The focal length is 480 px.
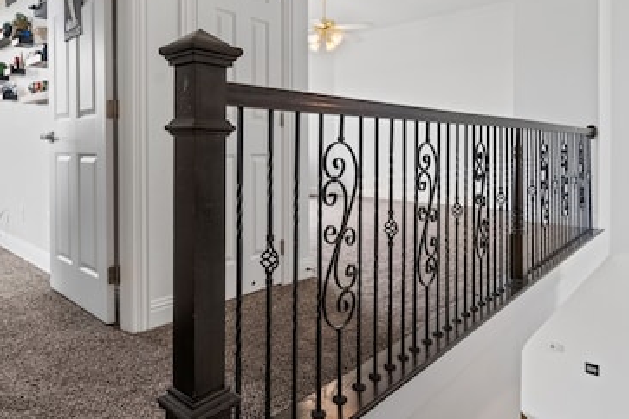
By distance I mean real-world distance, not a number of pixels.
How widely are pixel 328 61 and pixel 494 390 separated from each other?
6.05m

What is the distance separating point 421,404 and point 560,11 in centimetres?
429

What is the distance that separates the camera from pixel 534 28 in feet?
15.6

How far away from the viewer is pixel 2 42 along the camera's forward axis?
11.9 feet

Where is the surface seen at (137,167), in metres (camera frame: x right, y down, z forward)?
(-0.78, -0.20, 2.08)

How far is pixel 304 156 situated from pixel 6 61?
9.39 ft

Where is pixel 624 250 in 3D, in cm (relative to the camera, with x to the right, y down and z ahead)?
(322, 39, 515)

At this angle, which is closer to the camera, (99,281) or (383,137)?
(99,281)

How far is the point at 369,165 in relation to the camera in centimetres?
768

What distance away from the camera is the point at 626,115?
4.99 m

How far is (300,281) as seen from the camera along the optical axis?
288cm

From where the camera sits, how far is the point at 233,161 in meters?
2.47

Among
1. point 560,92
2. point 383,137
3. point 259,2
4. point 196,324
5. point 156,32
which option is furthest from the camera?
point 383,137

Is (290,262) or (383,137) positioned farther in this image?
(383,137)

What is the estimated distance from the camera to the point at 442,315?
2.40 m

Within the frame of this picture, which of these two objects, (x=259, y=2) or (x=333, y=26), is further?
(x=333, y=26)

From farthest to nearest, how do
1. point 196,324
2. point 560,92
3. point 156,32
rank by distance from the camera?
point 560,92 > point 156,32 > point 196,324

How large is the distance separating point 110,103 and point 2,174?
8.81ft

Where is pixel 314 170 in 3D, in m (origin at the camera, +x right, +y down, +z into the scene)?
(-0.01, -0.53, 6.10)

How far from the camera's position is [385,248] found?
3.99m

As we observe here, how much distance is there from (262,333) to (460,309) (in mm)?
1016

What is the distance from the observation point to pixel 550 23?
15.3ft

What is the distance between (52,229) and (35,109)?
4.14 feet
